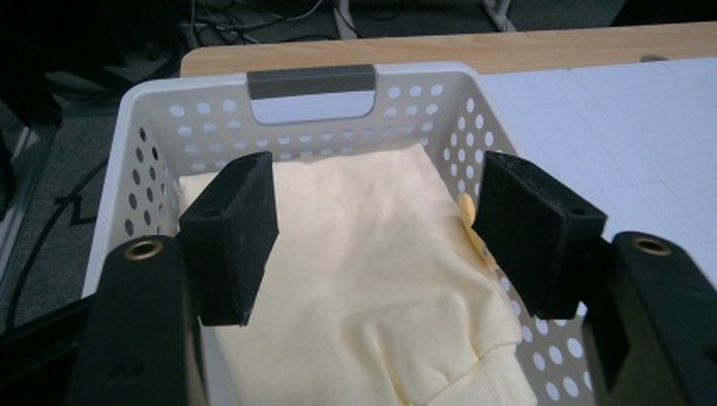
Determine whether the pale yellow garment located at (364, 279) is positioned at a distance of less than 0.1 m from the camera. No
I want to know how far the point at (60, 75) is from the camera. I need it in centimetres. 113.9 cm or so.
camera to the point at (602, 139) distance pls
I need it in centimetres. The camera is 32.6 cm from the point at (602, 139).
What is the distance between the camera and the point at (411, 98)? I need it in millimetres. 241 mm from the camera.
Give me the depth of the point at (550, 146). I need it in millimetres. The camera is 315 mm from the point at (550, 146).
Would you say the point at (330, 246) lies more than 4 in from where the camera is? Yes
